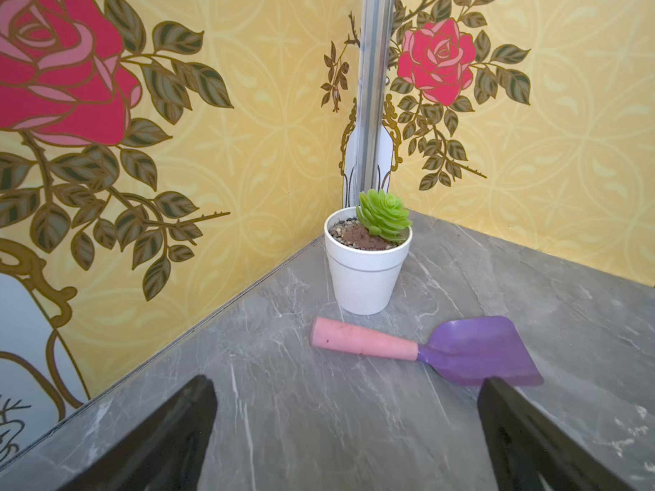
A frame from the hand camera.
How much reach is still needed along the approach axis to get level with the small potted succulent at (369, 233)?
194 mm
L/R offset to the pink handle at (336, 336) from the tips?
5 mm to the left
I need the approach-axis distance from the fingertips to the pink handle at (336, 336).
123 mm
Is the small potted succulent at (369, 233) found on the right side of the jaws from the camera's view? (yes/no)
yes
